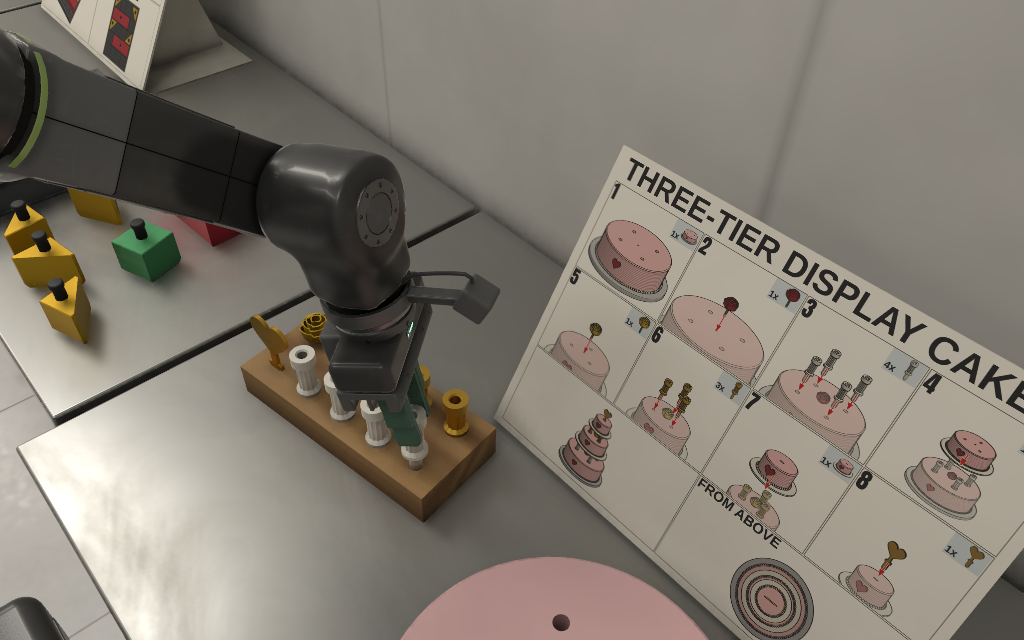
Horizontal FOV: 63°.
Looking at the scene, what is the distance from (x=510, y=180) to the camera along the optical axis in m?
1.033

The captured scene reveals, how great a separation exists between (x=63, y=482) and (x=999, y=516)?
78.3cm

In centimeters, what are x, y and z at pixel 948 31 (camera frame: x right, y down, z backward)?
(29.6, -19.6, -56.4)

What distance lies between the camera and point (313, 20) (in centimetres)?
122.6

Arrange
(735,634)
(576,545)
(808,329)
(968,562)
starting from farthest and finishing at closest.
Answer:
(576,545), (735,634), (808,329), (968,562)

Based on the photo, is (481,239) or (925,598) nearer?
(925,598)

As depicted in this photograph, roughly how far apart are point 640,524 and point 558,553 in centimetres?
7.7

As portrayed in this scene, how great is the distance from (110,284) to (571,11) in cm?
61.6

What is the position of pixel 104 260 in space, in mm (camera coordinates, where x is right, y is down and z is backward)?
(-497, -73, -1013)

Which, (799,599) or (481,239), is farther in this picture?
(481,239)

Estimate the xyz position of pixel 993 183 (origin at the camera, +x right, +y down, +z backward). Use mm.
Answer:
(341, -97, -588)

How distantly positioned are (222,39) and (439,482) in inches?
40.71

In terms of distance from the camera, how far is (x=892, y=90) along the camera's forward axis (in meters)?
0.612

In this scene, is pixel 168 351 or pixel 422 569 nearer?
pixel 422 569

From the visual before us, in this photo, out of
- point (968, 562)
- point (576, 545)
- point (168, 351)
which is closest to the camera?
point (968, 562)

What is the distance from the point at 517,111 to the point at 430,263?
0.212 meters

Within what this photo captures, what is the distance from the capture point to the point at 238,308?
95.7 centimetres

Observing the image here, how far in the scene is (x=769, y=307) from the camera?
0.657 meters

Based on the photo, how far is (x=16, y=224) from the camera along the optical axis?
3.239 feet

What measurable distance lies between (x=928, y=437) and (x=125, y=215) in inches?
37.84

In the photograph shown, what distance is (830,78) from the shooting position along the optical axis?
64.5 cm

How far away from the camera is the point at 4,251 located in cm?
102.0

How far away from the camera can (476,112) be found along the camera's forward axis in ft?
3.351
